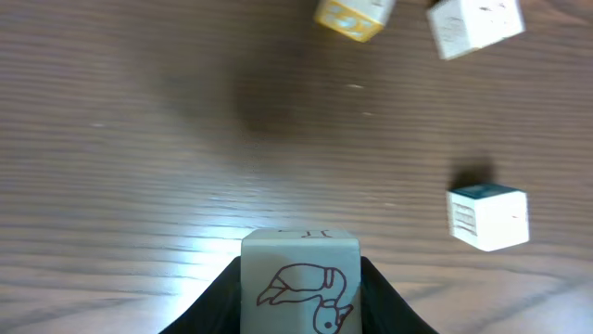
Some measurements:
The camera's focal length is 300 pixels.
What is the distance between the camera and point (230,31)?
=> 16.4 centimeters
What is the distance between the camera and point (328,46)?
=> 17.3 centimeters
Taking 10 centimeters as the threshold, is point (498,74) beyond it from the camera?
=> yes
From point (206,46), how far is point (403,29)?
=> 11.6 centimeters
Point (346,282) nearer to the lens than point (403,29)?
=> yes
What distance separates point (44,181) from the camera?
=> 15.7 centimeters
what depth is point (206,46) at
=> 16.3 centimeters
